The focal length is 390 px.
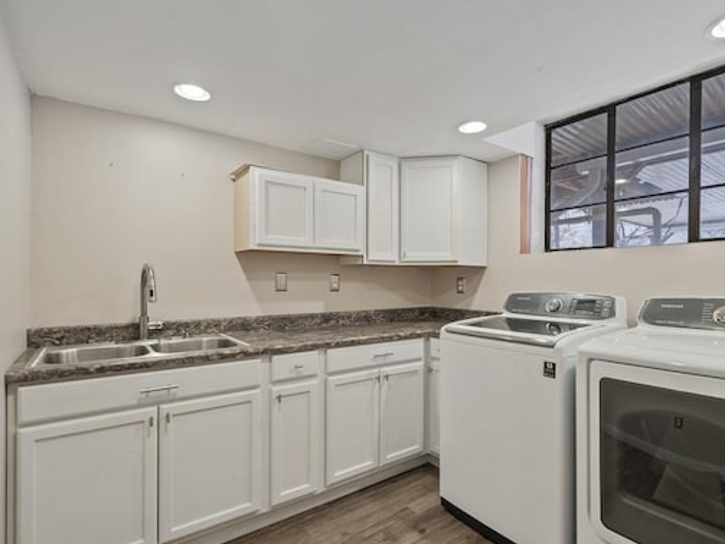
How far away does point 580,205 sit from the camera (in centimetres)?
251

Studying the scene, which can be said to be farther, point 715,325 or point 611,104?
point 611,104

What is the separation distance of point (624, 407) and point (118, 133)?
2.66 metres

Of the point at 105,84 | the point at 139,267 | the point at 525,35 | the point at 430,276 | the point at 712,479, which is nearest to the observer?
the point at 712,479

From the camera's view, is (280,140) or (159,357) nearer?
(159,357)

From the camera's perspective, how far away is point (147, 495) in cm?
161

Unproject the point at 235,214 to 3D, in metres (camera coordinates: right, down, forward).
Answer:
(-0.79, -0.36, 2.50)

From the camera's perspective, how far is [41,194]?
1.98 m

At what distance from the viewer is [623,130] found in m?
2.30

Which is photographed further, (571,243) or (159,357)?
(571,243)

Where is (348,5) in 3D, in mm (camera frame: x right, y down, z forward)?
(-44, -879, 1336)

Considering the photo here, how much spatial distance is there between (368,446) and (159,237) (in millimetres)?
1681

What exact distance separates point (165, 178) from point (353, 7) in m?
1.49

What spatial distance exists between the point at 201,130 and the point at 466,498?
2.51 metres

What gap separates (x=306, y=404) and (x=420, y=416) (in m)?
0.83

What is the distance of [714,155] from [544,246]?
1008mm

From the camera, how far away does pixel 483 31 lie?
145cm

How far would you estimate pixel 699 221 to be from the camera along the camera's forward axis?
1.94 meters

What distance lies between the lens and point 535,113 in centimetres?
212

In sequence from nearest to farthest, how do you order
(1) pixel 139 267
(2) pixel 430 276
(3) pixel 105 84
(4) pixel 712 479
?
(4) pixel 712 479 → (3) pixel 105 84 → (1) pixel 139 267 → (2) pixel 430 276

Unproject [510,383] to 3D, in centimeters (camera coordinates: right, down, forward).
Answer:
(66, 49, 171)

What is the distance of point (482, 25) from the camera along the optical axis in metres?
1.42

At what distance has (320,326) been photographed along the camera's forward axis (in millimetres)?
2744
